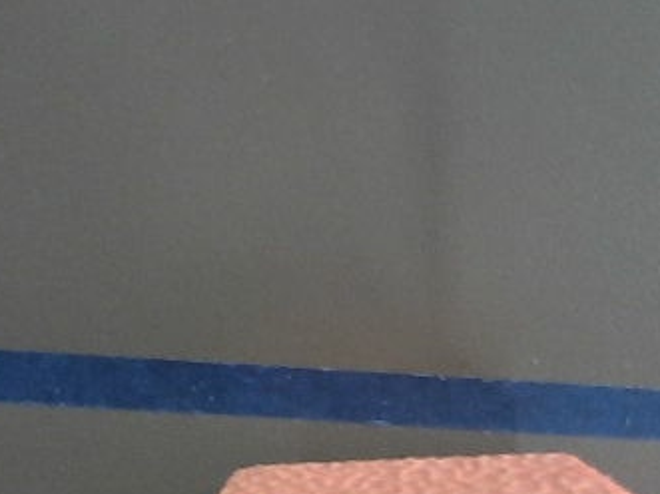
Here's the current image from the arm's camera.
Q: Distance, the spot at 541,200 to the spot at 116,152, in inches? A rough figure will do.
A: 3 inches
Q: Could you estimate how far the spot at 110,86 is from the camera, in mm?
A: 178 millimeters
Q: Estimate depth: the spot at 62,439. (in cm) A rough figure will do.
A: 17 centimeters
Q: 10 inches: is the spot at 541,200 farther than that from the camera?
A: nope
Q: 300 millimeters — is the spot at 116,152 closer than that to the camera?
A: yep
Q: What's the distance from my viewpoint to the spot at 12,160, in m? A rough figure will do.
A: 0.18 meters
